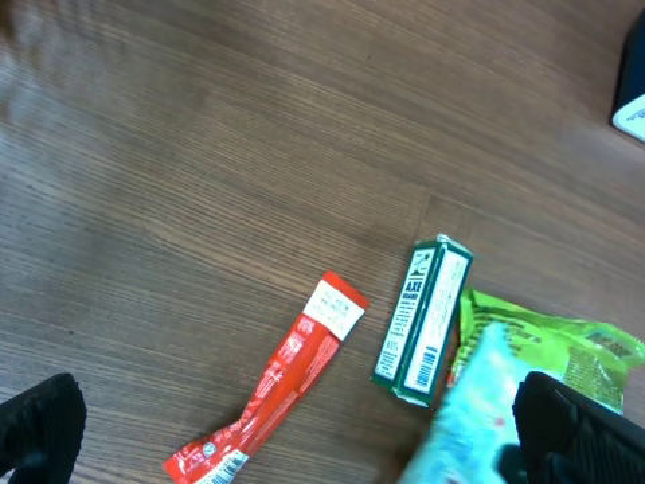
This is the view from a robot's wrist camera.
(1) Setting something down next to the red sachet near column 274, row 390 but not between the blurred mint packet near column 476, row 404 and the red sachet near column 274, row 390, which side of the red sachet near column 274, row 390 should it go, left or right?
a. left
b. right
Solution: a
(2) Suppose the robot spins its wrist half a turn around the camera's viewing axis. Would the blurred mint packet near column 476, row 404 then appear left or right of the red sachet near column 274, row 390?
a. right
b. left
Solution: b
